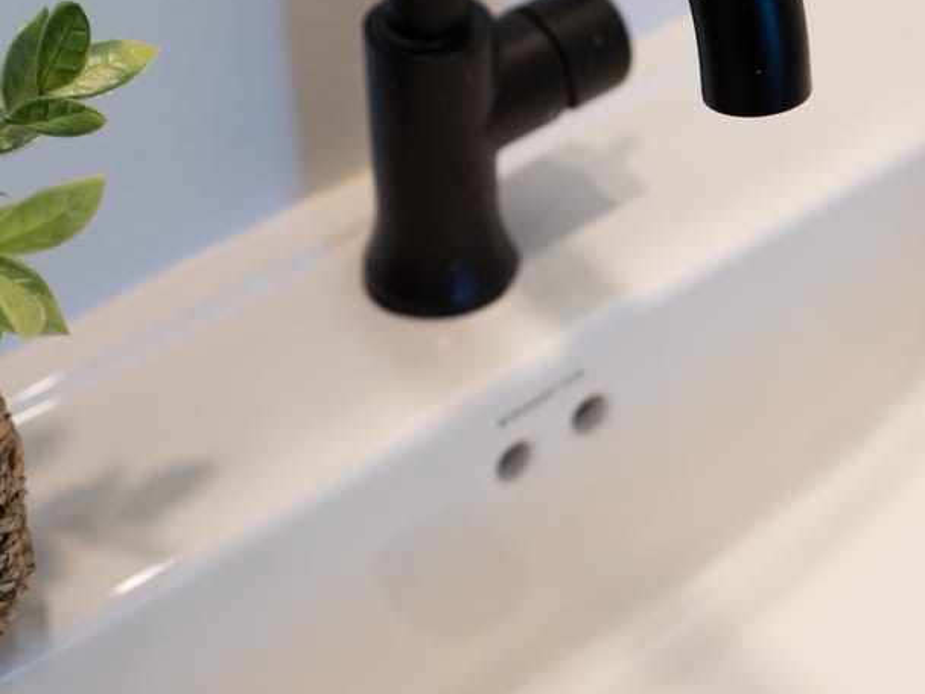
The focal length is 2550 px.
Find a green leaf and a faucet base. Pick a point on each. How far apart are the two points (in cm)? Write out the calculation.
Green leaf: pixel (108, 67), depth: about 77.8 cm
Faucet base: pixel (434, 171), depth: about 94.6 cm
Difference in the image plane: about 9.6 cm
Depth difference = 94.6 - 77.8 = 16.8 cm
Straight-line distance = sqrt(difference in the image plane^2 + depth difference^2) = sqrt(9.6^2 + 16.8^2) = 19.3 cm
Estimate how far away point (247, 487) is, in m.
0.911
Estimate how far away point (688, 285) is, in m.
0.996
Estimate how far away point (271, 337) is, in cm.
97.2
